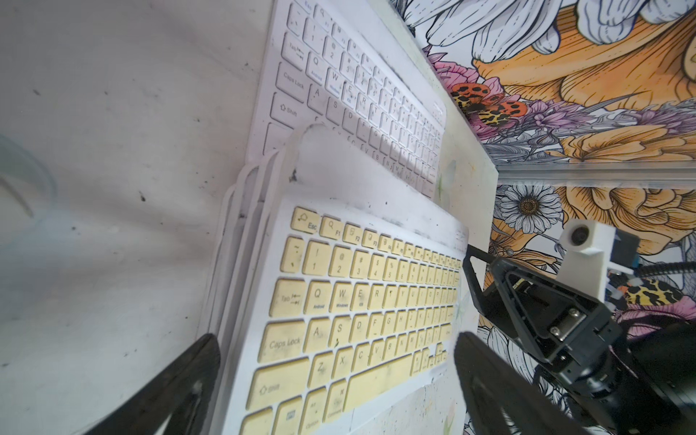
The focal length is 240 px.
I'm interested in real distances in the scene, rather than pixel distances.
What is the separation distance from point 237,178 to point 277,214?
4.5 cm

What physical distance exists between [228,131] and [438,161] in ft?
0.867

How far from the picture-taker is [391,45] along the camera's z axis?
0.707ft

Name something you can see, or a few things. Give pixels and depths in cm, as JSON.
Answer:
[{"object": "yellow-keyed keypad", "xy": [357, 300], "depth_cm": 13.0}, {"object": "white-keyed keypad", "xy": [357, 95], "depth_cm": 19.1}]

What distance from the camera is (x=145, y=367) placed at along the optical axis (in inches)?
4.27

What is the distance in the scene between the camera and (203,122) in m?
0.118

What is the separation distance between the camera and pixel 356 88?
18.8 cm

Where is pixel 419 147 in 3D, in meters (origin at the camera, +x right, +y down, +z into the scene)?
(0.087, -0.065, 0.269)

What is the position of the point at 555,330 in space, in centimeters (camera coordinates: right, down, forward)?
(18.2, 9.5, 20.6)

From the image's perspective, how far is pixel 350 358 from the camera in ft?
0.428

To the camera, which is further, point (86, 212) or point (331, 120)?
point (331, 120)

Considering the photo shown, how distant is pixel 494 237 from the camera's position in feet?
2.094

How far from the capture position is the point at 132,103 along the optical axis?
98 mm

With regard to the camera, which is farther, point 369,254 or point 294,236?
point 369,254

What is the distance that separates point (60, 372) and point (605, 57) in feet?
1.567

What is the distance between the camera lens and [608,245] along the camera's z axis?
0.233 m

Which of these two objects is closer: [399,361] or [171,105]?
[171,105]

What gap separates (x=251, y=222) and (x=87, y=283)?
64mm
